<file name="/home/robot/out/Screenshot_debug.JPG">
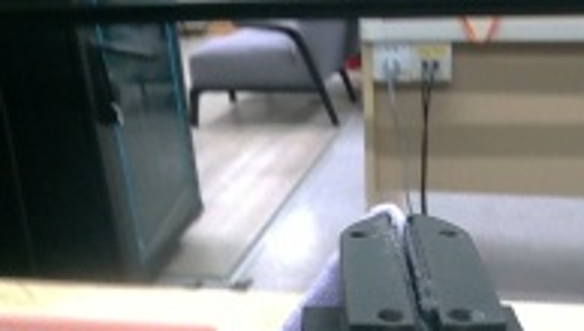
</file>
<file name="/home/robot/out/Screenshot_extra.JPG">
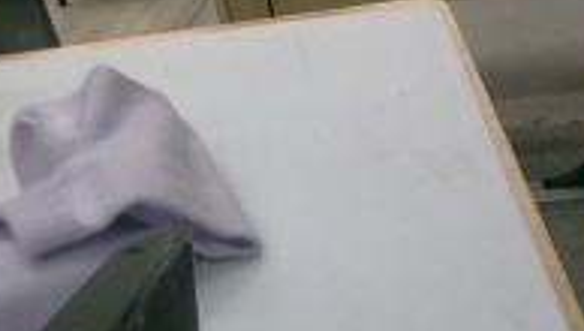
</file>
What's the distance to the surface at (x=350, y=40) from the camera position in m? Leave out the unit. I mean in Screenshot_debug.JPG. 3.72
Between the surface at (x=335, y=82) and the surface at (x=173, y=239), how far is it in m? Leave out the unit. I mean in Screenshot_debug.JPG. 2.13
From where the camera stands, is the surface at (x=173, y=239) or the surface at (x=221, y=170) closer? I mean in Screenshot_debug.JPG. surface at (x=173, y=239)
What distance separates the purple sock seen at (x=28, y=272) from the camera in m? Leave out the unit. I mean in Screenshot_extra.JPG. 0.19
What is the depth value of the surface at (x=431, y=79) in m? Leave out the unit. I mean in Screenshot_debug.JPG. 1.45
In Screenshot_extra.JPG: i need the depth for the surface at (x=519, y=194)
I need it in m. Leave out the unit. 0.23
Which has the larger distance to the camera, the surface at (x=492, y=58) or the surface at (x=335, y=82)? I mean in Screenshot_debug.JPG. surface at (x=335, y=82)
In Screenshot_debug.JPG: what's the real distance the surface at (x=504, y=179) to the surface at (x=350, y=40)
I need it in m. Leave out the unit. 2.34
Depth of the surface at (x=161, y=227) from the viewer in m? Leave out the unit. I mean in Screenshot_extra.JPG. 0.20
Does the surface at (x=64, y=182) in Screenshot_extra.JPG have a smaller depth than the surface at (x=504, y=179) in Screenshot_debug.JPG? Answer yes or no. yes
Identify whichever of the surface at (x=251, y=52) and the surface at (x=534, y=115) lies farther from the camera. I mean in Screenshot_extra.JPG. surface at (x=534, y=115)
